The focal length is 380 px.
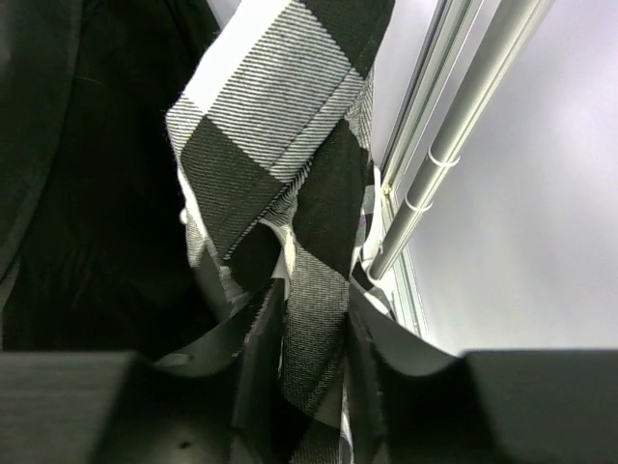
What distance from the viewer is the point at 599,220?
0.226 metres

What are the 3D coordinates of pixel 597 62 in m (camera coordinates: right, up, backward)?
(0.167, 0.102, -0.219)

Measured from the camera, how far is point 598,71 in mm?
219

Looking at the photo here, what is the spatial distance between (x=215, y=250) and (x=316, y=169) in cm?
4.1

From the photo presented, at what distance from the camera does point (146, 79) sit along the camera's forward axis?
233mm

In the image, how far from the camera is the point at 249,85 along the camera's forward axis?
91 millimetres

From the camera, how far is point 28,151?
0.159 m

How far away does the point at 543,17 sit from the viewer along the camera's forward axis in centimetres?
15.7

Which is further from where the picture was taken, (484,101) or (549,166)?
(549,166)

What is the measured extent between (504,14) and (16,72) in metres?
0.204

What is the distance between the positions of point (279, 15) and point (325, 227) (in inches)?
2.11

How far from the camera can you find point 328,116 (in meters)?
0.097

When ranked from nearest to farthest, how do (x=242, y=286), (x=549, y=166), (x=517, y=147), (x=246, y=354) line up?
(x=246, y=354), (x=242, y=286), (x=549, y=166), (x=517, y=147)

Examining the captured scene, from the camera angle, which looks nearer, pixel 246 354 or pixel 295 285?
pixel 246 354

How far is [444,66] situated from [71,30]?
35.2 centimetres

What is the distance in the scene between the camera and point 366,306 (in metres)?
0.110

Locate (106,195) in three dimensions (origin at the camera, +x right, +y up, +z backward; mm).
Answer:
(-119, 23, -216)

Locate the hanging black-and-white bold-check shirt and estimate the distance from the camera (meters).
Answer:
(275,116), 0.094 meters
